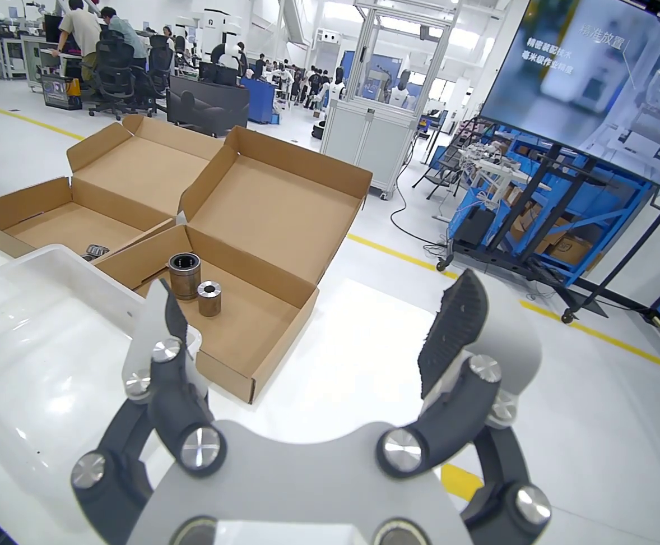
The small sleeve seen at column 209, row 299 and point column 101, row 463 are 39 centimetres apart.
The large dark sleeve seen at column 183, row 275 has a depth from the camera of 43 centimetres.
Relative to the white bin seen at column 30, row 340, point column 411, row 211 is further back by 261 centimetres.
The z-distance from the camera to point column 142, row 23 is 460 centimetres.
